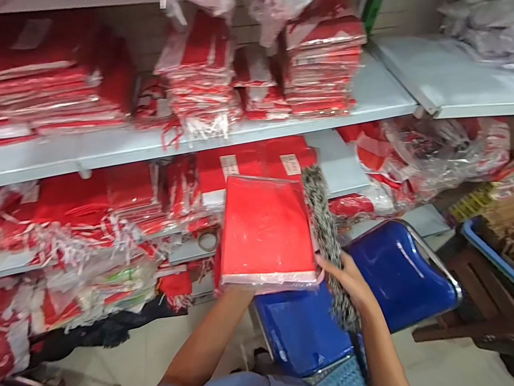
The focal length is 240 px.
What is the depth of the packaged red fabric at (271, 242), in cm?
51.9
